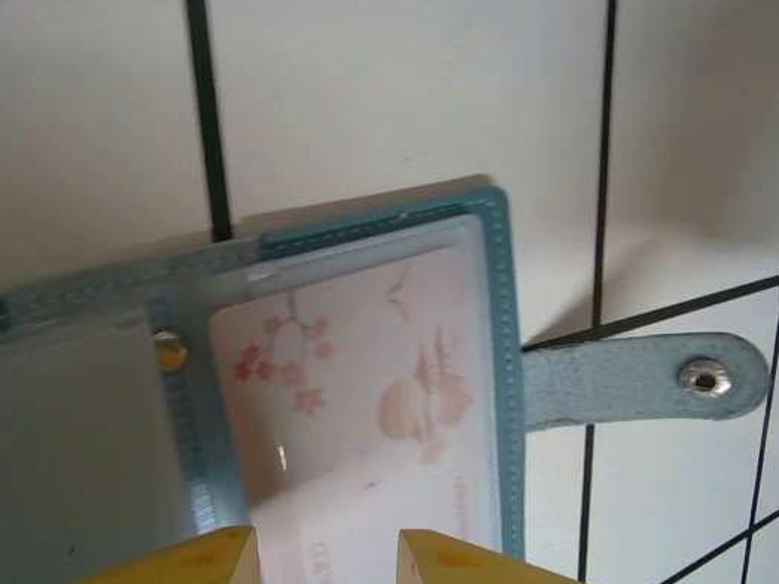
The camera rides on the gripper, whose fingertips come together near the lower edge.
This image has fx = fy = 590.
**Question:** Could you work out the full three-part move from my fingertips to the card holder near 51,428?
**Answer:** Left: 4.4 cm, up: 1.8 cm, forward: 0.9 cm

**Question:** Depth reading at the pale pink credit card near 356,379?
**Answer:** 11.2 cm

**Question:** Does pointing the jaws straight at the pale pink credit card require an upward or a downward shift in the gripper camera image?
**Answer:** Up

